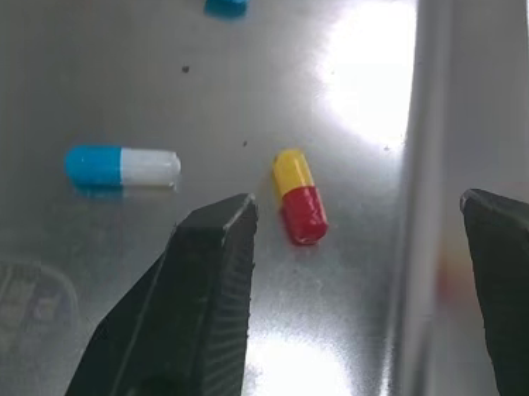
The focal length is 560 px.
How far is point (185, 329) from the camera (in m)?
0.062
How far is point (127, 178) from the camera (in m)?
0.111
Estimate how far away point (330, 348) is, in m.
0.103
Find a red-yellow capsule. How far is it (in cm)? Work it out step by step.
Position in the image: (303, 214)
Opposite edges: (284, 151), (312, 243)
Size in the image = sqrt((312 - 284)^2 + (243 - 151)^2) = 96 px
Actual size ≈ 2.0 cm
Distance = focal length * actual size / size in the image = 560 * 2.0 / 96 = 11.7 cm
